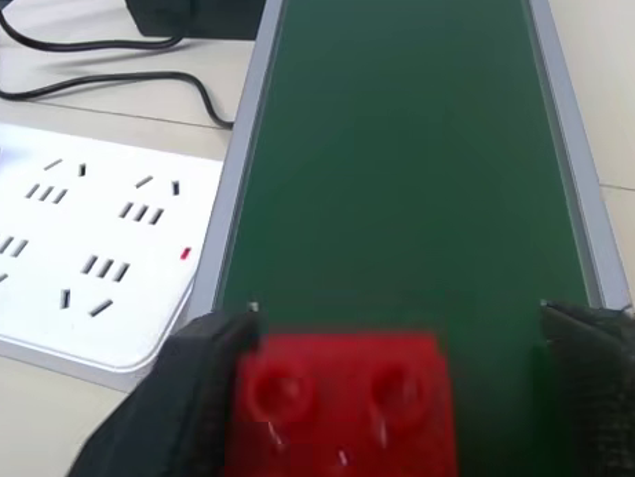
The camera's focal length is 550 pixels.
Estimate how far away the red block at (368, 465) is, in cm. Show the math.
Real size ≈ 3.3 cm
Edges: (226, 465), (456, 465)
Apparent size = 456 − 226 = 230 px
Depth = focal length × real size / apparent size = 550 × 3.3 / 230 = 7.9 cm
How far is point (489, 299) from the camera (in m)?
0.118
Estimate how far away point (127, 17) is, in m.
0.327
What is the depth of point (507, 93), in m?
0.160
